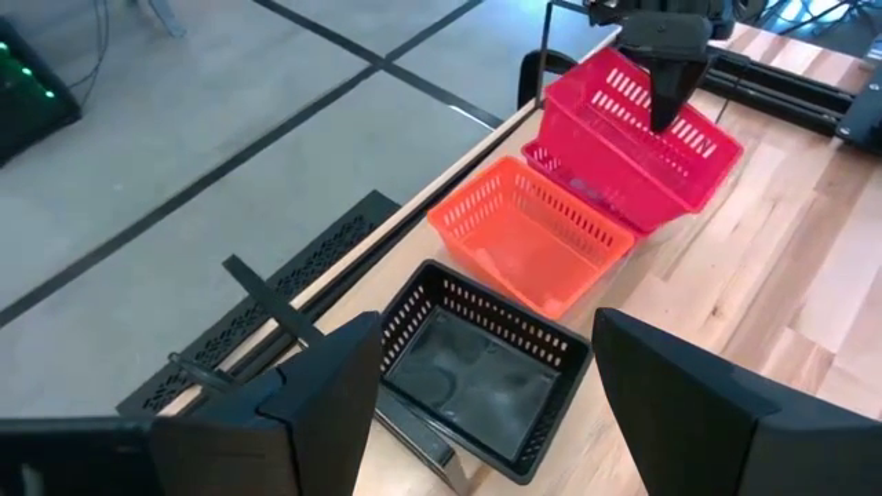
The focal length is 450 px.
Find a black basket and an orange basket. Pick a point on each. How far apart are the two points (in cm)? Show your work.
Black basket: at (485, 365), depth ≈ 39.6 cm
Orange basket: at (528, 239), depth ≈ 47.4 cm
Difference across the image ≈ 12.6 cm
Depth difference = 47.4 - 39.6 = 7.8 cm
Total distance = √(difference across the image² + depth difference²) = √(12.6² + 7.8²) = 14.8 cm
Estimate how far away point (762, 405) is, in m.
0.061
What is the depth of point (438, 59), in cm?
220.7
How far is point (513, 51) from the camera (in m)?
2.200
